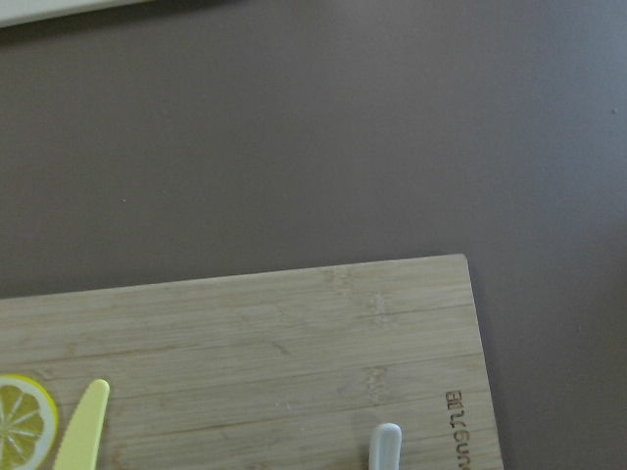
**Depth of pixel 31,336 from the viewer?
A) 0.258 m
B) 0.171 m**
A

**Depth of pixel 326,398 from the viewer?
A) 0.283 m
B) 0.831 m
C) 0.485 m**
A

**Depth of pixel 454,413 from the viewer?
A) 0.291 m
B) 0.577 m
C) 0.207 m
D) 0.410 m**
A

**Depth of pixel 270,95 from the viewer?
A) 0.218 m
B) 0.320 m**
B

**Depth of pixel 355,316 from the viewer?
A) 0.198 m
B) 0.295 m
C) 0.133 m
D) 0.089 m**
B

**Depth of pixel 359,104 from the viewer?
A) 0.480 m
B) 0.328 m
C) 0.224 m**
B

